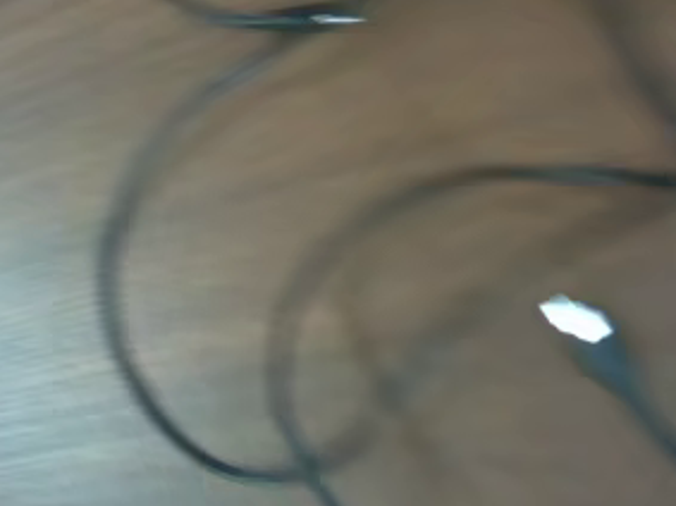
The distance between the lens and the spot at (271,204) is 25 cm.
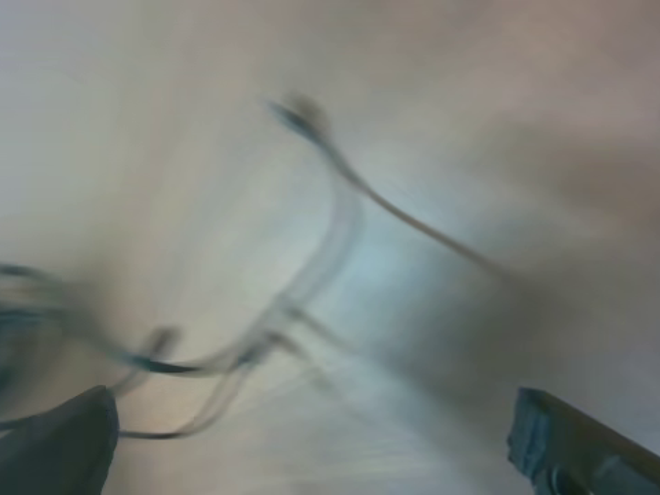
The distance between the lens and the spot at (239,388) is 38 cm.
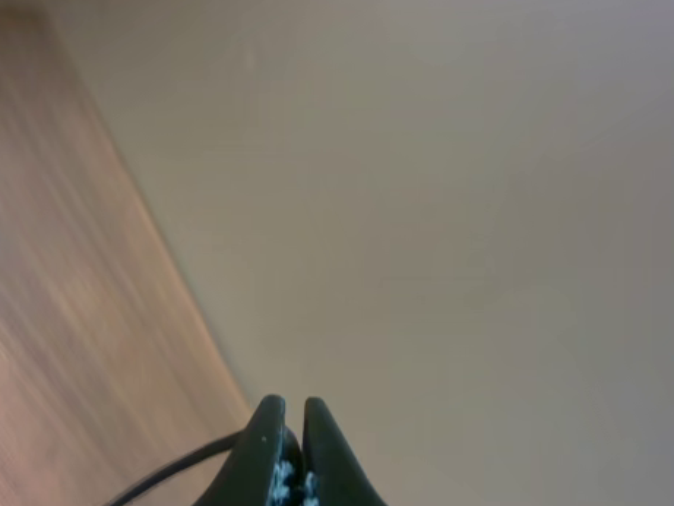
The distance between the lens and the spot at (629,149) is 49 cm.
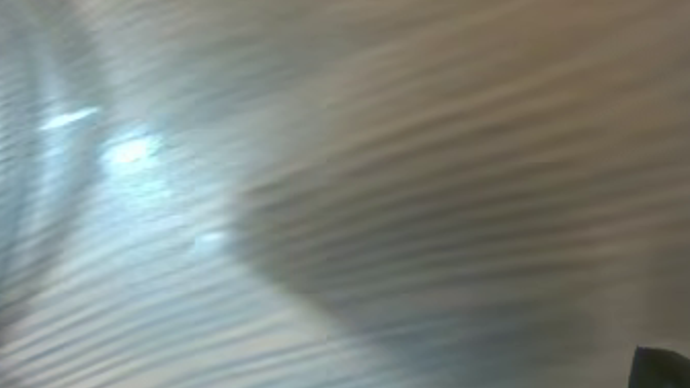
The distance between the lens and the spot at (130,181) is 13 cm.
